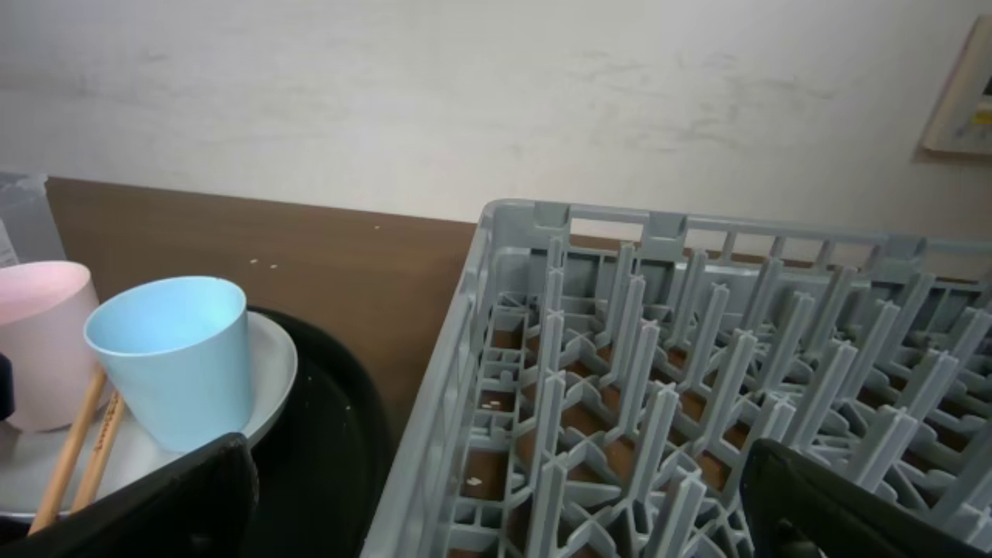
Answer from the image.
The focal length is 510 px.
Which side would I find the blue cup at pixel (166, 332) on relative to my fingers, left or right?
Answer:
left
How far is the pink cup at pixel (47, 287) laterally from where the fingertips are?
Answer:
0.282 m to the left
Does the TCP fall short of the blue cup at pixel (166, 332) after 0.4 m along its heading? (Y/N)
Answer:
N
how much further does the gripper need to advance to be level with the pink cup at pixel (47, 287)
Answer:
0.210 m
